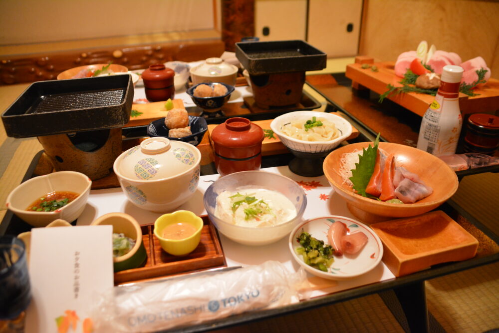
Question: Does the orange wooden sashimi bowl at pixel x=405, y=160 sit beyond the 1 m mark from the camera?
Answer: no

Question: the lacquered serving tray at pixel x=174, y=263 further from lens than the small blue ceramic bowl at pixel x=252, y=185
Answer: no

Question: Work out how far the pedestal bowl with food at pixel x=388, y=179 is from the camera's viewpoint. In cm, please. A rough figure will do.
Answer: 67 cm

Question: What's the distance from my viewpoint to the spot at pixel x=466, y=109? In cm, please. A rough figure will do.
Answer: 93 cm

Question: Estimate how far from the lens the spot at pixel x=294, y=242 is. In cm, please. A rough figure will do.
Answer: 62 cm

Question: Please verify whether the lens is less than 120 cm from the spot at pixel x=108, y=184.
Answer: yes

